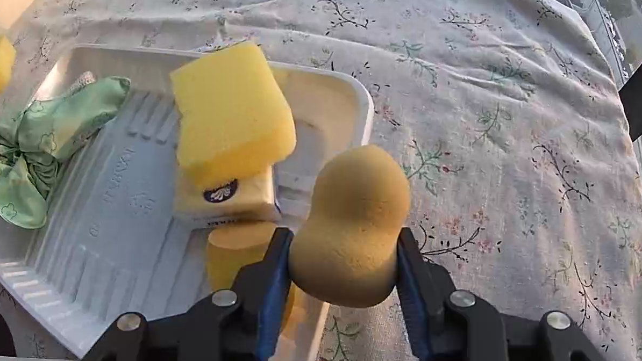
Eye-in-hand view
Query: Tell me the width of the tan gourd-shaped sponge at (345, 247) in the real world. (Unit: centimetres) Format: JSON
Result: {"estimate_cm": 3.0}
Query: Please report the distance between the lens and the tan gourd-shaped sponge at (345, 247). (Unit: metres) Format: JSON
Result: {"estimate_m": 0.099}
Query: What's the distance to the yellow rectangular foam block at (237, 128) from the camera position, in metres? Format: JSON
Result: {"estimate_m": 0.141}
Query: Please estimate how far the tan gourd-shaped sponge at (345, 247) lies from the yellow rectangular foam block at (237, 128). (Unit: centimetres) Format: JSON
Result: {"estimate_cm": 7.5}
